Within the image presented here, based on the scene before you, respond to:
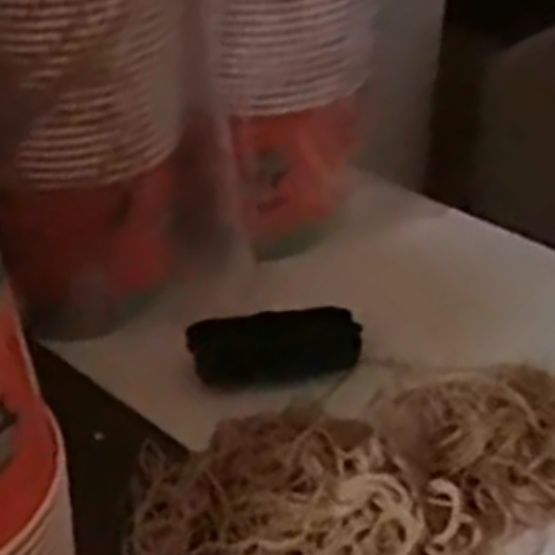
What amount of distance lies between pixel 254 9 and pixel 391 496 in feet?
1.06

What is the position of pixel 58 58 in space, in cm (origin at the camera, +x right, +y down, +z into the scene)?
(-12.8, -12.9, 64.1)

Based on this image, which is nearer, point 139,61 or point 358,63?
point 139,61

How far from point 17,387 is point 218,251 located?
1.014ft

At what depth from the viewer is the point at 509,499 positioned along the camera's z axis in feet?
2.15

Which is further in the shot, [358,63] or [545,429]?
[358,63]

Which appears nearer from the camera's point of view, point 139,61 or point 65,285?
point 139,61

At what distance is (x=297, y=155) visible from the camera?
0.81 meters

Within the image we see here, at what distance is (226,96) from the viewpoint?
2.454 feet

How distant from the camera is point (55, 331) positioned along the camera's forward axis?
75.1 centimetres

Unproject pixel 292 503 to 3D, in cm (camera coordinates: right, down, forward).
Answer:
(0.7, 12.0, 61.3)

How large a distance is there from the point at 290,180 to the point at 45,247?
191 mm

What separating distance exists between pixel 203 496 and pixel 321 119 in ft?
0.99

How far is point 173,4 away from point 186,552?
322 mm

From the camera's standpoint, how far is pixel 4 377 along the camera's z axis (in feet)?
1.59

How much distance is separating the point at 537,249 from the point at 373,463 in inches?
14.07

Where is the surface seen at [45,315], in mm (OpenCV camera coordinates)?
(-156, 26, 742)

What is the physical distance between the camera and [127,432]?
2.355 feet

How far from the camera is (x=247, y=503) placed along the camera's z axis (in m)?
0.62

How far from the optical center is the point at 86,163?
2.288 ft

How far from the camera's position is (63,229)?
714 mm
